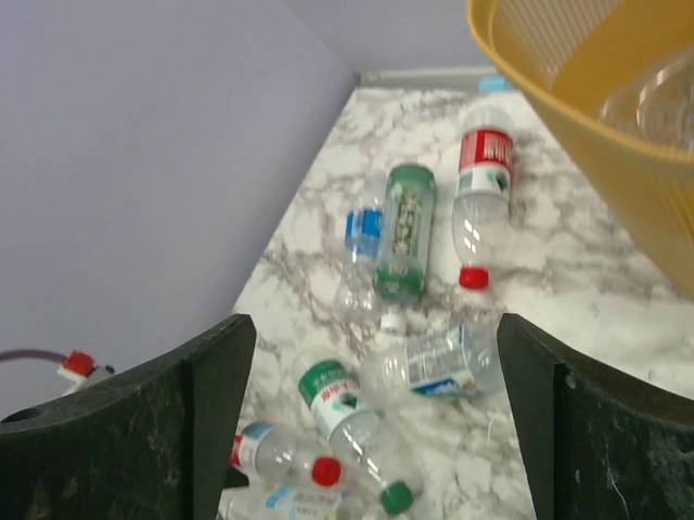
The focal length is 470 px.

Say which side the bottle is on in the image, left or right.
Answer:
right
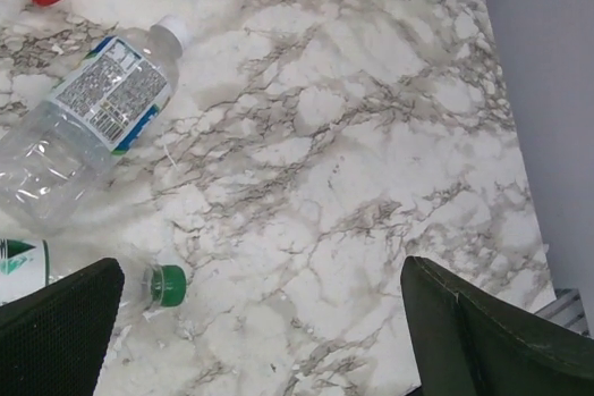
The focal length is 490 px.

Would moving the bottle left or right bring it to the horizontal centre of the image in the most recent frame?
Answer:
right
